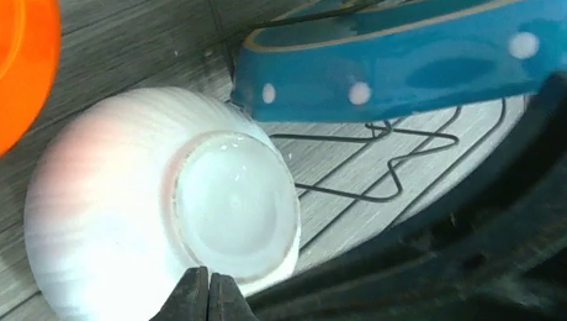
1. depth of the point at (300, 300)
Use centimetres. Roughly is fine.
16
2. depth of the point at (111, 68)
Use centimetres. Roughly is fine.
25
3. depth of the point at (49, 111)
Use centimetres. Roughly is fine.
23
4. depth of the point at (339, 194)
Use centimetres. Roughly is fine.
39
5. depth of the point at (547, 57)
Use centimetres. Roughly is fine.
17
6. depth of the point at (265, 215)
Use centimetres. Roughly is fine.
20
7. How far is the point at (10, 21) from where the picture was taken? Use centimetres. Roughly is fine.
14
